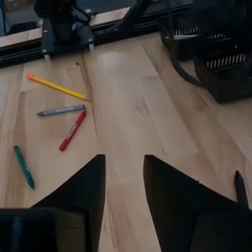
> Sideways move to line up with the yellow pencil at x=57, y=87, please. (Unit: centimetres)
11.2 centimetres to the left
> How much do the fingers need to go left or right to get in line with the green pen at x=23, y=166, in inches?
5.3 inches to the left
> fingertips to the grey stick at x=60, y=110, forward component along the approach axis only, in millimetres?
About 293 millimetres
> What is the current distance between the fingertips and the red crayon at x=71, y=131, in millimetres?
About 263 millimetres
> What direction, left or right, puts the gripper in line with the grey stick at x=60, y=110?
Left
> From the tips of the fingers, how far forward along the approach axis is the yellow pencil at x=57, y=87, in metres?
About 0.356 metres
